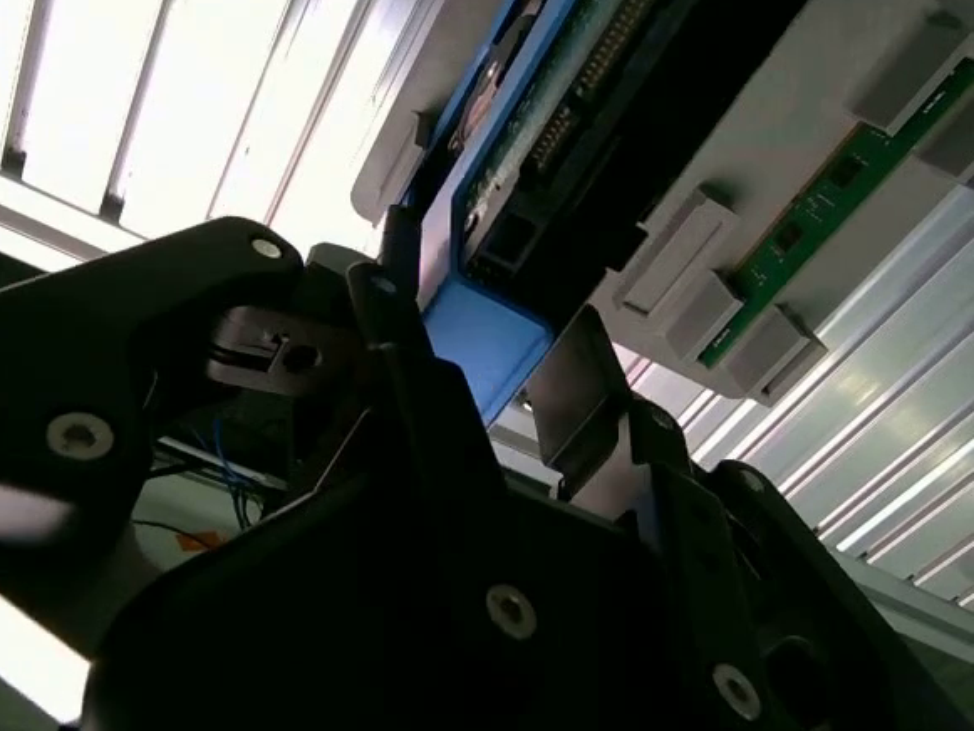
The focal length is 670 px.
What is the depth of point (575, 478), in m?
0.125
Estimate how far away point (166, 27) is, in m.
0.236
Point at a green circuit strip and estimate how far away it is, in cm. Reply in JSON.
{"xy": [870, 153], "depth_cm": 23.8}
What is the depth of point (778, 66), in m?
0.229
